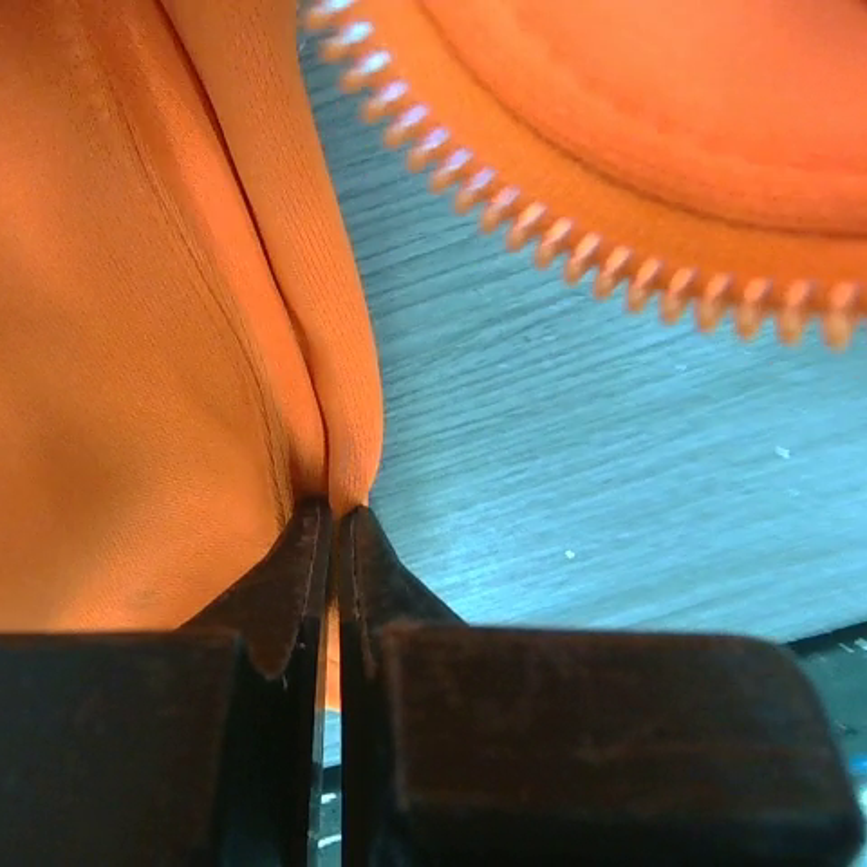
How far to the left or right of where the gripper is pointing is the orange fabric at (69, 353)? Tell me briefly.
Approximately 4.9 centimeters to the left.
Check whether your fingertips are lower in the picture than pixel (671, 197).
Yes.
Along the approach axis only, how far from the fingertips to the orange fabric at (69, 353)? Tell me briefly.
About 1.6 centimeters.
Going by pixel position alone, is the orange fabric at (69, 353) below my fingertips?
No.
